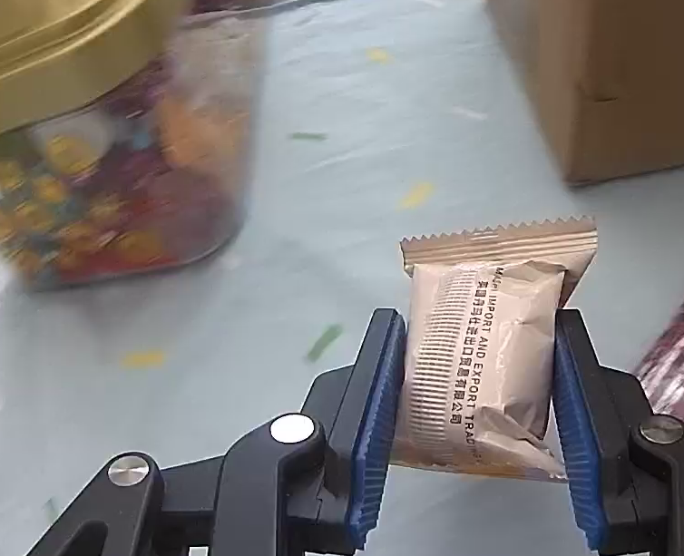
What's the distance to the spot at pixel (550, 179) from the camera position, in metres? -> 0.193
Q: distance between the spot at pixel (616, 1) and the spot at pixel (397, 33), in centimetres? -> 15.8
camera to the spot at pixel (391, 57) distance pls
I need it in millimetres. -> 251
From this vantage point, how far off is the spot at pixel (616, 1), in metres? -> 0.119
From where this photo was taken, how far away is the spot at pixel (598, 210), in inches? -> 7.1
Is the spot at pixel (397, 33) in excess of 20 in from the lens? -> No.
